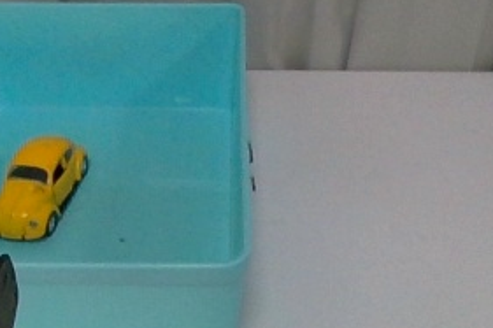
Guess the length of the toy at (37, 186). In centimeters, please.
~8 cm
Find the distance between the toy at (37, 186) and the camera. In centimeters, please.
~47 cm
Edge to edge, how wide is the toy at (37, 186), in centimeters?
~4 cm
